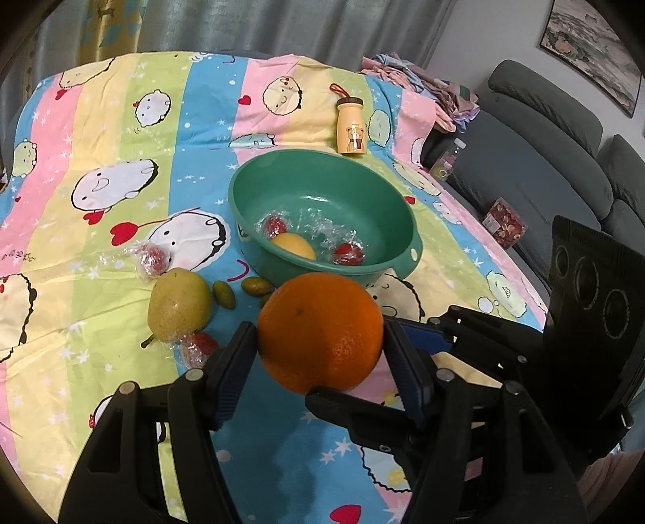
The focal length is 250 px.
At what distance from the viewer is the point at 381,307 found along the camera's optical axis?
0.268 metres

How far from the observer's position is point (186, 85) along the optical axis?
1.081 feet

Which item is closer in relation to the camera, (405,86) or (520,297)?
(520,297)

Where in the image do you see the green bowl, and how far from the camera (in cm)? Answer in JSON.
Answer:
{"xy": [278, 169], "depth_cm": 30.3}

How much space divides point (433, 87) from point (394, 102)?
0.623 ft

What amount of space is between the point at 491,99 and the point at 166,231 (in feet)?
3.917

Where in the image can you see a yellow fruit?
[293, 246]

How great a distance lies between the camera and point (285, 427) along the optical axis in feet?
0.512

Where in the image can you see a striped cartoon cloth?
[121,141]

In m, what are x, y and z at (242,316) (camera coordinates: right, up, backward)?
(-0.075, -0.049, -0.218)

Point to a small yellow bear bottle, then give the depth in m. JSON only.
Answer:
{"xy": [352, 127], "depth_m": 0.488}

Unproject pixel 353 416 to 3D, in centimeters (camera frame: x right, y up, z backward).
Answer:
(1.1, -5.7, -7.9)

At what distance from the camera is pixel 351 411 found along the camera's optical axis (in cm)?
8.0

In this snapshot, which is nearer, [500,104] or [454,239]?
[454,239]

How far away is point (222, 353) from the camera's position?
3.41 inches

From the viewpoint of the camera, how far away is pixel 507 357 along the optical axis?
4.00 inches

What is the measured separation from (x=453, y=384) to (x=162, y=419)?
10.1 cm

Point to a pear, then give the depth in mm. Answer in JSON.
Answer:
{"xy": [179, 308], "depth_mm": 161}

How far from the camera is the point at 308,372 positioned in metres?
0.096

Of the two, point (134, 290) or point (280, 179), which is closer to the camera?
point (134, 290)

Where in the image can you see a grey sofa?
(544, 153)

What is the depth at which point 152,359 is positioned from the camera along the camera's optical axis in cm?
16.1

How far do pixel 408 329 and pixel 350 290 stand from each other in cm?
4.6
